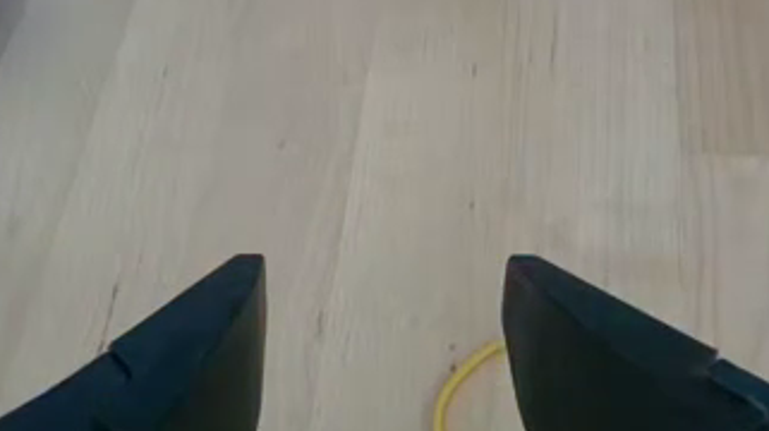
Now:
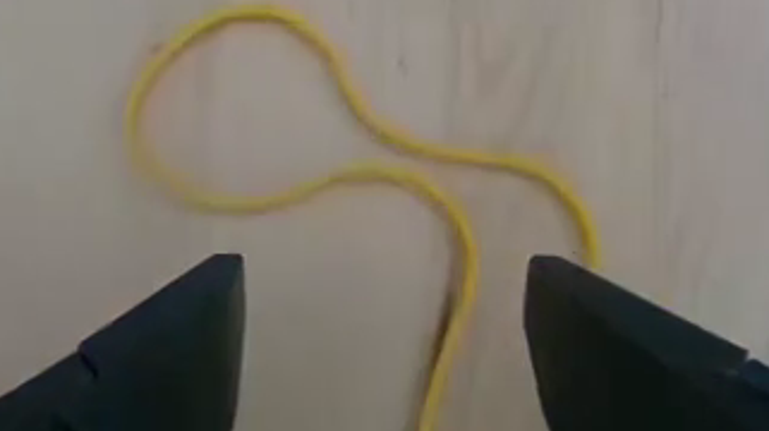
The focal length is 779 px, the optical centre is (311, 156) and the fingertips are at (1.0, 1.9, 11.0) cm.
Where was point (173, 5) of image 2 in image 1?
[464, 333]
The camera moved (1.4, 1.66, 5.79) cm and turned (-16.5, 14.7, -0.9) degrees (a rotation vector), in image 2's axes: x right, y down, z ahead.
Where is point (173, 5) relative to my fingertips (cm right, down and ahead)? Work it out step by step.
Match in image 1: (464, 333)
Lens distortion: small
Without the rotation = (464, 333) rotated by (16.5, -14.7, 0.9) degrees = (259, 104)
Parallax in y = 104 - 5 = 99 px
Pixels from centre = 104 - 156 = -52 px
Depth = (focal length · move down - pixels from centre · move ahead) / parallax = (779 · 1.66 - (-52) · 5.79) / 99 = (1293.14 - (-301.08)) / 99 = 1594.22 / 99 = 16.1 cm
Right of the camera = (x - centre x) · depth / focal length = (173 - 311) · 16.1 / 779 = -2.9 cm
Down from the camera = (y - centre y) · depth / focal length = (5 - 156) · 16.1 / 779 = -3.1 cm
From the fingertips = (right, down, depth) - fingertips = (-2.9, -3.1, 16.1) - (1.0, 1.9, 11.0) = (-3.9, -5.0, 5.1) cm
Is that point where the fingertips would close? no
